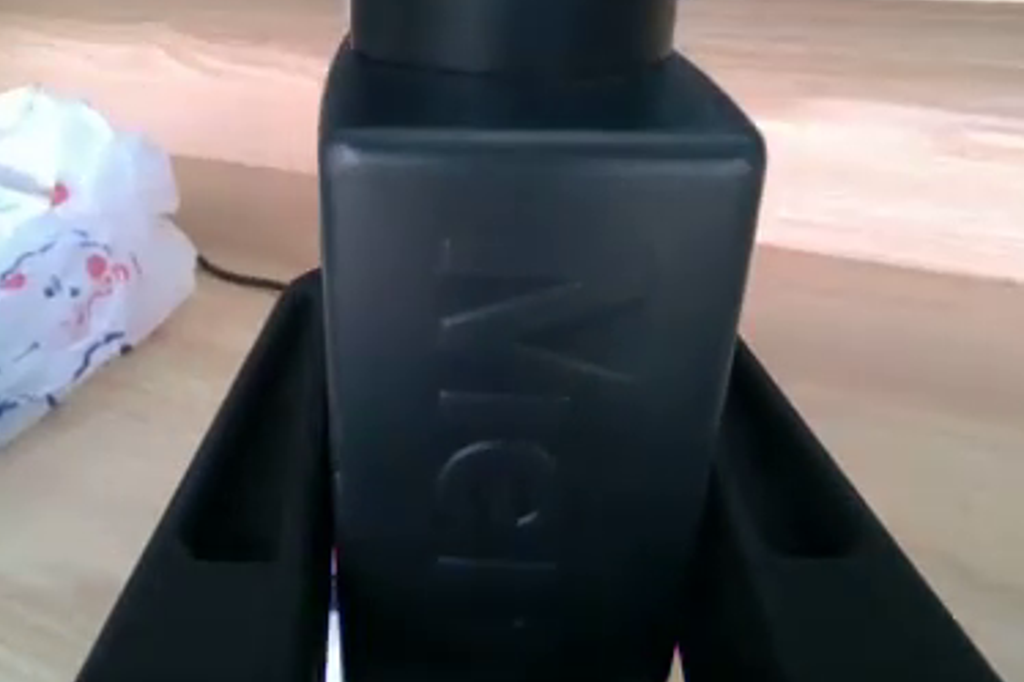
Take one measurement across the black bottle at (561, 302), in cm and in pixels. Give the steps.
Physical span: about 3.4 cm
Endpoints: (327, 302), (740, 302)
Apparent span = 740 - 327 = 413 px
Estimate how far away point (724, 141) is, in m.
0.068
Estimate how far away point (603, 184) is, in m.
0.067
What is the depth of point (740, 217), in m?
0.069
